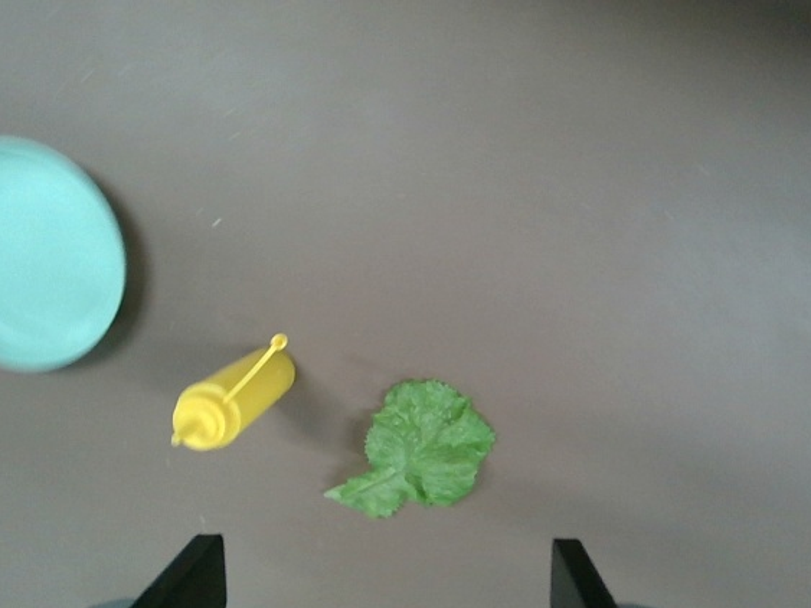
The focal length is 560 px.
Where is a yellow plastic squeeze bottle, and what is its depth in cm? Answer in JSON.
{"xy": [213, 411], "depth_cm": 38.0}
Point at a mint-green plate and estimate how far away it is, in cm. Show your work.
Location: (43, 238)
Endpoints: (45, 147), (45, 369)
Apparent size = 369 − 147 = 222 px
Actual size ≈ 19.7 cm
Distance = focal length × actual size ÷ apparent size = 560 × 19.7 ÷ 222 = 49.7 cm
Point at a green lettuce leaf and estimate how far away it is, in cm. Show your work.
Location: (428, 440)
Endpoints: (383, 516), (459, 393)
Apparent size = √((459 − 383)² + (516 − 393)²) = 145 px
Actual size ≈ 14.2 cm
Distance = focal length × actual size ÷ apparent size = 560 × 14.2 ÷ 145 = 54.8 cm
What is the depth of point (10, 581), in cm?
58.8
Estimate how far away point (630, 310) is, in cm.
49.8
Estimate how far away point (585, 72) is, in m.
0.461
